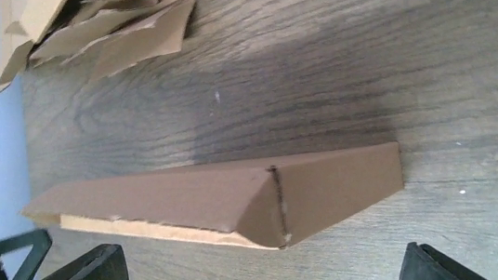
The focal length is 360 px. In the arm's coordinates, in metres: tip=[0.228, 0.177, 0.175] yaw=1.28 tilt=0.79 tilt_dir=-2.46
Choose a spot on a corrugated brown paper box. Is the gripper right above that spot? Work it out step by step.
Corrugated brown paper box: at (267, 202)
Going straight down, the gripper lands at: (436, 185)
Gap right in the image ≈ -0.021 m
Gap up in the image ≈ 0.009 m, ignoring height (the point only appears below the landing spot because of the viewpoint)
Image right, in the arm's axes = (cos(yaw), sin(yaw)) = (cos(1.28), sin(1.28)) = (0.287, 0.958)
Image up, in the arm's axes = (-sin(yaw), cos(yaw)) = (-0.958, 0.287)
Move = gap right · image right + gap up · image up = -0.021 · (0.287, 0.958) + 0.009 · (-0.958, 0.287) = (-0.015, -0.018) m
New position = tip + move = (0.228, 0.177) + (-0.015, -0.018) = (0.213, 0.159) m
Length of the move = √((-0.015)² + (-0.018)²) = 0.023 m
Lined up (within 0.02 m)? 0.023 ≥ 0.02, so no
